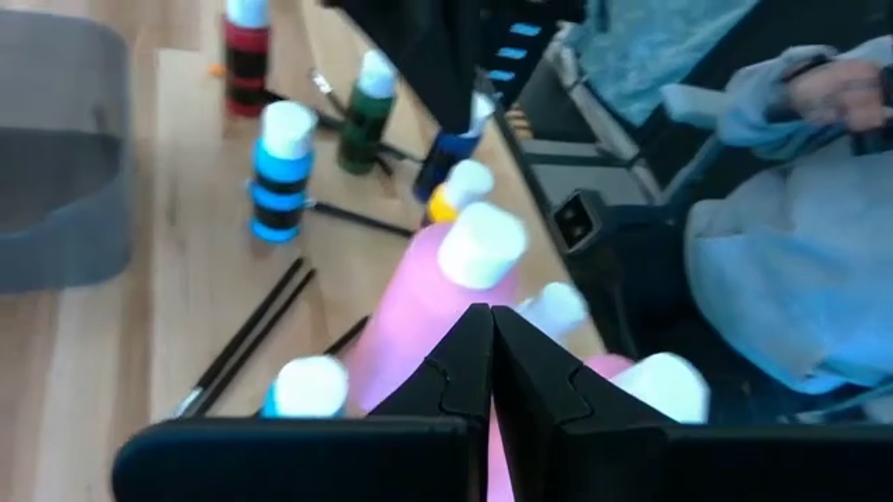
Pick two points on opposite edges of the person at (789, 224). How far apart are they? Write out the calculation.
Physical size ≈ 49.1 cm
Opposite edges: (789, 49), (789, 385)
Size in the image = 385 − 49 = 336 px
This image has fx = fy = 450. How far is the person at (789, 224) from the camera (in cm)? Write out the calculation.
Distance from the camera = focal length × physical size / size in the image = 450 × 49.1 / 336 = 65.8 cm
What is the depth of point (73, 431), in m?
0.22
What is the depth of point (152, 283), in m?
0.27
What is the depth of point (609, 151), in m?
2.15
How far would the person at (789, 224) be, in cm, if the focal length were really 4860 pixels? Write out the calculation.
Distance from the camera = focal length × physical size / size in the image = 4860 × 49.1 / 336 = 710.2 cm
